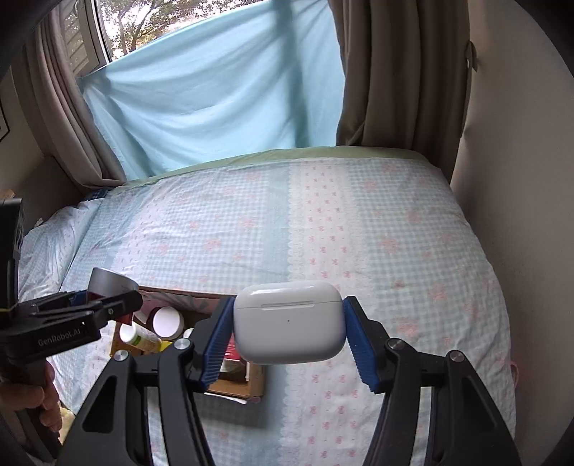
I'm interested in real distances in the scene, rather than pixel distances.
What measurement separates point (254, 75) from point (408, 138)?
0.675m

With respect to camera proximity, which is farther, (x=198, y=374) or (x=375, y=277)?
(x=375, y=277)

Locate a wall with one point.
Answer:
[520,143]

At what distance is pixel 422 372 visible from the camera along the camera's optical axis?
2.31 inches

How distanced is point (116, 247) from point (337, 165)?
83.0 centimetres

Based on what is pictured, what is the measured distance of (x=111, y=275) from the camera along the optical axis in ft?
0.497

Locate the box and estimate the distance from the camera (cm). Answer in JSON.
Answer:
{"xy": [237, 389], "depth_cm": 28.6}

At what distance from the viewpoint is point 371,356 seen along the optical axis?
0.224 feet

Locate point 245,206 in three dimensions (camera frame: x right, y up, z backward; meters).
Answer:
(-0.120, 0.114, -0.624)

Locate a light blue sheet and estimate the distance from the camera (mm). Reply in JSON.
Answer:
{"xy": [215, 90], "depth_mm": 740}

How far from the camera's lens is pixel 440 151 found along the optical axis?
66.5 cm

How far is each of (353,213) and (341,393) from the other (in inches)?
16.73

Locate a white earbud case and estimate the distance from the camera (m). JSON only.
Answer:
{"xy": [289, 319], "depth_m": 0.109}

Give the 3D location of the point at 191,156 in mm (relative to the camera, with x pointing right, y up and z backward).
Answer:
(-506, 467, -1011)

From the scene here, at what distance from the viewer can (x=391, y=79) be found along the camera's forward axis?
1.652ft

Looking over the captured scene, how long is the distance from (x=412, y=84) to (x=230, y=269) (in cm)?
83.4

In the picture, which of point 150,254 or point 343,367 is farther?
point 150,254

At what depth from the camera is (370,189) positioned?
0.593m

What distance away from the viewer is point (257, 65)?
66.2cm

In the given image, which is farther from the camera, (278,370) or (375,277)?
(375,277)

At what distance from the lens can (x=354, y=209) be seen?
55.9cm
